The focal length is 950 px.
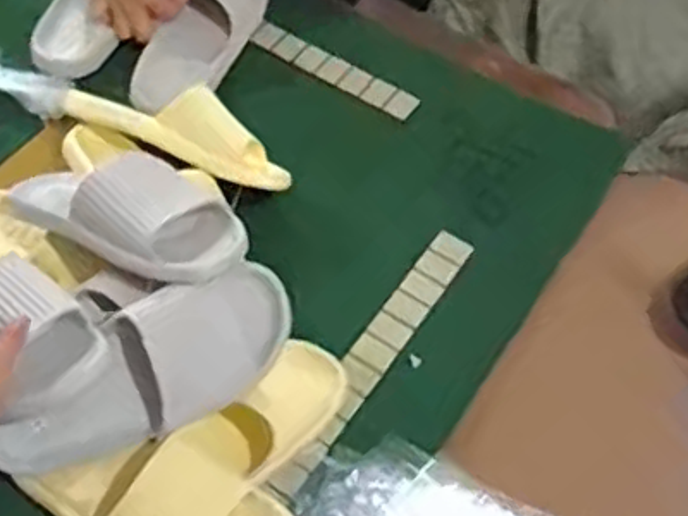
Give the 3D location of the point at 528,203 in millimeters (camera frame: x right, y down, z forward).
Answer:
(183, -52, 990)

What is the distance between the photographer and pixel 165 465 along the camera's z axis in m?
0.70

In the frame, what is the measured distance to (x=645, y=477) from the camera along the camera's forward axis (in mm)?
920

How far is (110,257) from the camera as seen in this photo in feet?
2.50

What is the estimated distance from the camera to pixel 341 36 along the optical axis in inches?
44.17

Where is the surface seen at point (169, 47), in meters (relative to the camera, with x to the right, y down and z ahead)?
(-0.193, -0.227, 1.043)

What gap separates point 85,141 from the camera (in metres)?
0.94

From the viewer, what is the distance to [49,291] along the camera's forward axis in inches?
27.93

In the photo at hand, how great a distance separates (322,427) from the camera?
2.705 ft

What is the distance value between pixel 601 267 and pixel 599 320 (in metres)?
0.06

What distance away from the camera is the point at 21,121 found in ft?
3.25

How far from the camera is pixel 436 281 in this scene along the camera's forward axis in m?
0.94

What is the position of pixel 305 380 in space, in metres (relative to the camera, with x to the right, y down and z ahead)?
(-0.036, 0.111, 0.844)
